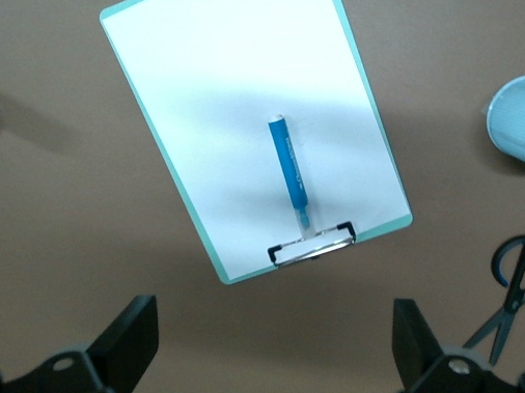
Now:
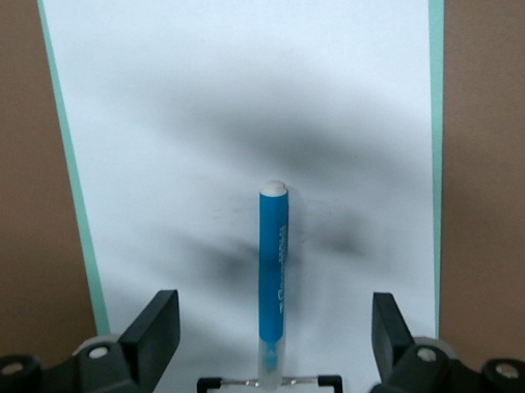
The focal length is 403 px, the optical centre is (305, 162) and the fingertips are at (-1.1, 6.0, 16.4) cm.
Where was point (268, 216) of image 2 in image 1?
[276, 133]
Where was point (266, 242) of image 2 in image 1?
[279, 148]
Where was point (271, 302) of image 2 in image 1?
[294, 184]
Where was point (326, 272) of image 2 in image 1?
[323, 160]
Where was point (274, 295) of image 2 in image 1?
[294, 179]
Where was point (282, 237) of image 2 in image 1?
[288, 144]
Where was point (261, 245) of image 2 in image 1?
[278, 151]
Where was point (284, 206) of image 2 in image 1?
[284, 126]
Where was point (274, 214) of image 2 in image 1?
[279, 130]
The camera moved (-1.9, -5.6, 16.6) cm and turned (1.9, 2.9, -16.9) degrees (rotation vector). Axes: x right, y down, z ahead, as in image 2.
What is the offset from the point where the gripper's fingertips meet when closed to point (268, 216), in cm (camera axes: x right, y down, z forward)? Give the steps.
In image 1: (276, 133)
Lens distortion: small
Without the rotation = (276, 133) rotated by (-1.9, -2.9, 16.9) degrees = (264, 136)
Parallax in y = 136 - 216 = -80 px
Pixels from centre = 136 - 162 = -26 px
Depth = (focal length · move down - pixels from centre · move ahead) / parallax = (403 · (-5.6) - (-26) · 16.6) / (-80) = (-2256.8 - (-431.6)) / (-80) = -1825.2 / (-80) = 22.8 cm
Right of the camera = (x - centre x) · depth / focal length = (268 - 305) · 22.8 / 403 = -2.1 cm
Down from the camera = (y - centre y) · depth / focal length = (216 - 162) · 22.8 / 403 = 3.1 cm
From the fingertips = (right, down, depth) - fingertips = (-2.1, 3.1, 22.8) - (-1.1, 6.0, 16.4) = (-1.0, -2.9, 6.4) cm
Between the fingers? no
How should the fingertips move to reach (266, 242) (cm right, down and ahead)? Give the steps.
In image 1: (279, 148)
Lens distortion: small
Without the rotation = (279, 148) rotated by (-1.9, -2.9, 16.9) degrees = (262, 151)
Parallax in y = 151 - 242 = -91 px
Pixels from centre = 151 - 162 = -11 px
Depth = (focal length · move down - pixels from centre · move ahead) / parallax = (403 · (-5.6) - (-11) · 16.6) / (-91) = (-2256.8 - (-182.6)) / (-91) = -2074.2 / (-91) = 22.8 cm
Right of the camera = (x - centre x) · depth / focal length = (266 - 305) · 22.8 / 403 = -2.2 cm
Down from the camera = (y - centre y) · depth / focal length = (242 - 162) · 22.8 / 403 = 4.5 cm
From the fingertips = (right, down, depth) - fingertips = (-2.2, 4.5, 22.8) - (-1.1, 6.0, 16.4) = (-1.1, -1.5, 6.4) cm
Between the fingers? no
